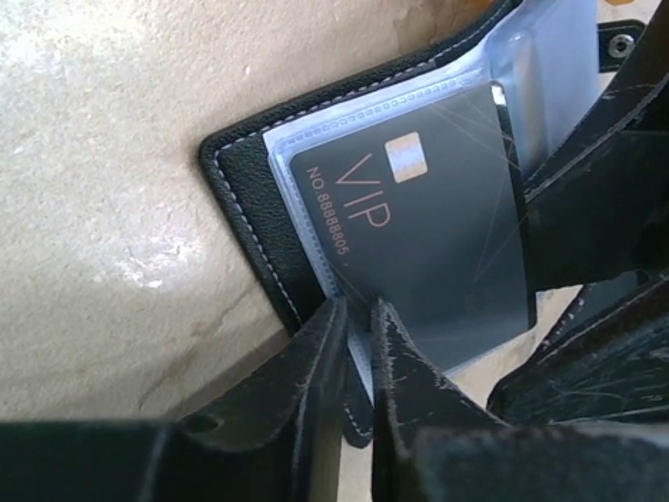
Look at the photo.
I'd like the distance from the camera to the spot at pixel (390, 336). (in cm) Format: JSON
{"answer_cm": 12.0}
distance camera the spot at pixel (60, 85)
(in cm) Format: JSON
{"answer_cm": 10.3}
Which lies at a shorter distance from the camera: the spot at pixel (56, 359) or the spot at pixel (453, 15)? Format: JSON
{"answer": "spot at pixel (56, 359)"}
Need depth of the spot at pixel (629, 259) from the camera. (in cm) Format: JSON
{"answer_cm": 16.7}
which is nearer, the spot at pixel (316, 381) or the spot at pixel (556, 479)
Format: JSON
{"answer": "spot at pixel (556, 479)"}
